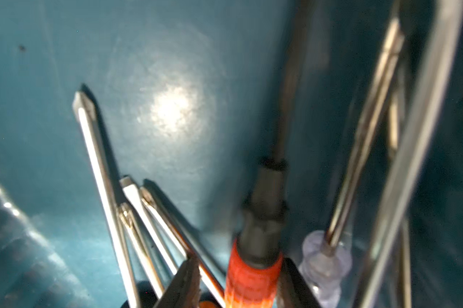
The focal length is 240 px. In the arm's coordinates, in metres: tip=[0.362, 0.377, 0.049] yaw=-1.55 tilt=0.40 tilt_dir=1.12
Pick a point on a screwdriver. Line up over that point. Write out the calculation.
Screwdriver: at (254, 266)
Where the gripper would land: (241, 271)
Offset right in the picture ~ 0.008 m
Offset up in the picture ~ 0.011 m
Picture right, in the arm's axes = (cos(yaw), sin(yaw)) = (cos(-1.55), sin(-1.55)) = (0.021, -1.000)
Picture up, in the arm's axes = (-sin(yaw), cos(yaw)) = (1.000, 0.021)
Move = offset right * picture right + offset up * picture up = 0.008 * (0.021, -1.000) + 0.011 * (1.000, 0.021) = (0.011, -0.008) m
New position = tip + move = (0.362, 0.377) + (0.011, -0.008) = (0.373, 0.369) m
Length of the move = sqrt(0.011**2 + (-0.008)**2) = 0.014 m
Already lined up (within 0.02 m)? 0.014 < 0.02, so yes
